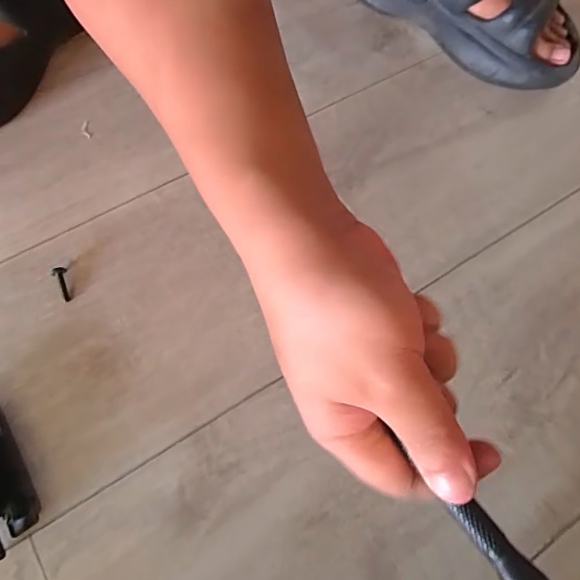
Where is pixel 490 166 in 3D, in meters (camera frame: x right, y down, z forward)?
(0.194, -0.121, 0.448)

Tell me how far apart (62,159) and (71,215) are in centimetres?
5.8

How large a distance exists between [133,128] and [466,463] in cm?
39.0

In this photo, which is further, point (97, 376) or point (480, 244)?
point (480, 244)

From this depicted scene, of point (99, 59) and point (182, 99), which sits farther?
point (99, 59)

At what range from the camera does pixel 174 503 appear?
1.079 feet

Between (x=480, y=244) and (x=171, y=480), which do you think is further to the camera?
(x=480, y=244)

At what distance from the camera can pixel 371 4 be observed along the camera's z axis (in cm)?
48.9

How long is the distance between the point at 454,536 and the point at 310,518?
0.338 feet

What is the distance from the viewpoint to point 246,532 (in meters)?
0.330

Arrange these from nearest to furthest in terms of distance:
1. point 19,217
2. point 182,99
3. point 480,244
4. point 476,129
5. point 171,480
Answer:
point 182,99 → point 171,480 → point 19,217 → point 480,244 → point 476,129

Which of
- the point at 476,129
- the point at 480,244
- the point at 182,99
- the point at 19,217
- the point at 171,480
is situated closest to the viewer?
the point at 182,99

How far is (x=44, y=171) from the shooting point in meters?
0.393

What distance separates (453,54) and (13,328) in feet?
1.645

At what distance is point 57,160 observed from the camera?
39.8 centimetres

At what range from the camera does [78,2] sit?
222 millimetres

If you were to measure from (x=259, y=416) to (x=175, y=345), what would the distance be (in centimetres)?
8.7

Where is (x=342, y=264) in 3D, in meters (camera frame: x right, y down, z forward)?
(0.019, -0.009, 0.164)

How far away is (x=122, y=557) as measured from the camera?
0.316 m

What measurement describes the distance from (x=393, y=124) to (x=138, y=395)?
0.343m

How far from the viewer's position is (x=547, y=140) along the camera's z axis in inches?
18.33

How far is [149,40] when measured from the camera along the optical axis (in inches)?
7.97

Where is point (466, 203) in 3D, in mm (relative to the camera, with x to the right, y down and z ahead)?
(163, -81, 428)
